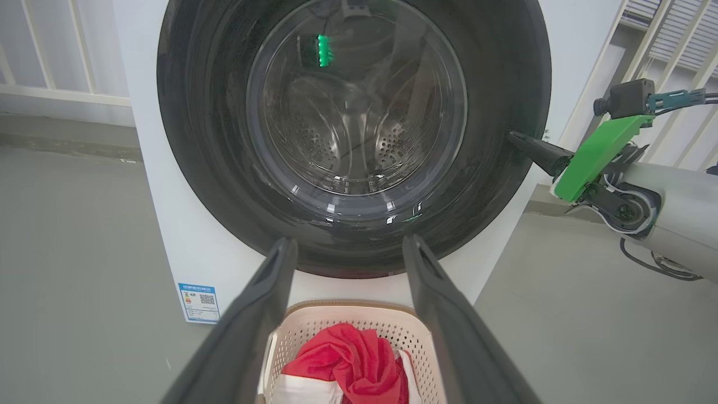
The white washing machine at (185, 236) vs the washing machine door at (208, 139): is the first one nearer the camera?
no
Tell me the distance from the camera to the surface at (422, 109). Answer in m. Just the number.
0.395
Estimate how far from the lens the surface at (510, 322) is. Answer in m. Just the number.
0.743
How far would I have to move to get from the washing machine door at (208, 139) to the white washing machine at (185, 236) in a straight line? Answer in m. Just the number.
0.196
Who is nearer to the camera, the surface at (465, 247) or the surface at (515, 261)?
surface at (465, 247)
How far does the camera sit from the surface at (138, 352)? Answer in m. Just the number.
0.527
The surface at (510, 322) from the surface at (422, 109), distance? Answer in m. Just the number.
0.652
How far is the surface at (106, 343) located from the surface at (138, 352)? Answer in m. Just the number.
0.076
